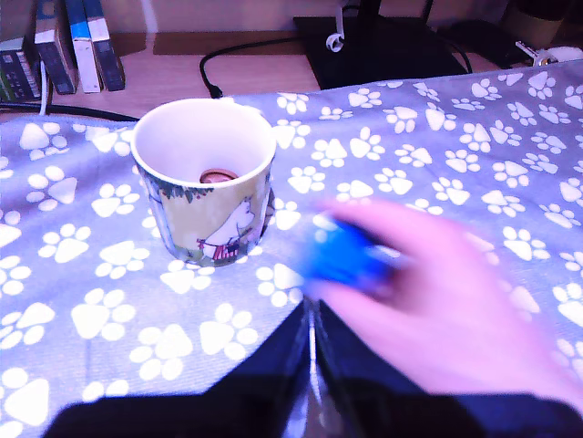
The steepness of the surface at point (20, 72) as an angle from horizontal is 88°.
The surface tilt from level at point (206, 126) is 77°.
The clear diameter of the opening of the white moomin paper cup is 3.1 in.
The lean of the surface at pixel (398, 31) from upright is 87°.
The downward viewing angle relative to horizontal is 47°.
